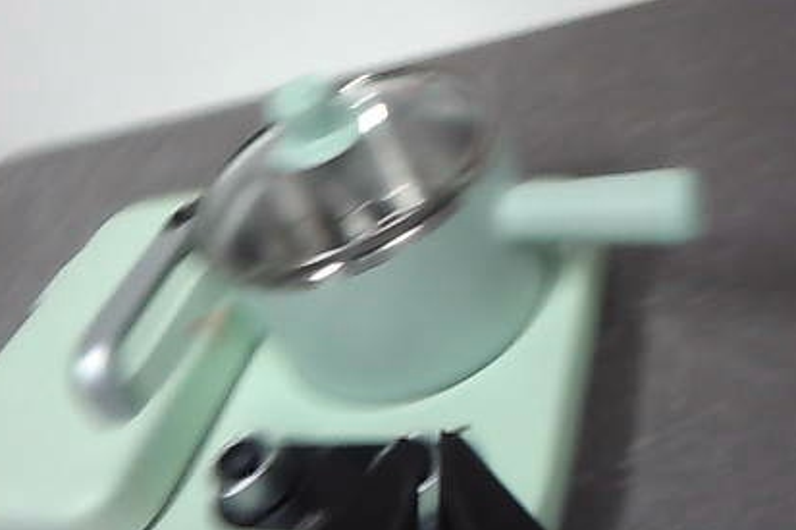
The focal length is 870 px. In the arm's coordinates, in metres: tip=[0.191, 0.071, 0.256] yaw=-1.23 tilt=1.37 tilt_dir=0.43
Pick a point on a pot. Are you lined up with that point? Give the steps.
Pot: at (376, 230)
Where the gripper would land if lowered vertically: below the image
Gap right in the image ≈ -0.058 m
Gap up in the image ≈ 0.218 m
Image right, in the arm's axes = (cos(yaw), sin(yaw)) = (cos(-1.23), sin(-1.23)) = (0.334, -0.942)
Image up, in the arm's axes = (-sin(yaw), cos(yaw)) = (0.942, 0.334)
Move = gap right · image right + gap up · image up = -0.058 · (0.334, -0.942) + 0.218 · (0.942, 0.334) = (0.186, 0.127) m
New position = tip + move = (0.191, 0.071) + (0.186, 0.127) = (0.377, 0.198) m
Length of the move = √(0.186² + 0.127²) = 0.225 m
Lined up (within 0.02 m)? 0.225 ≥ 0.02, so no
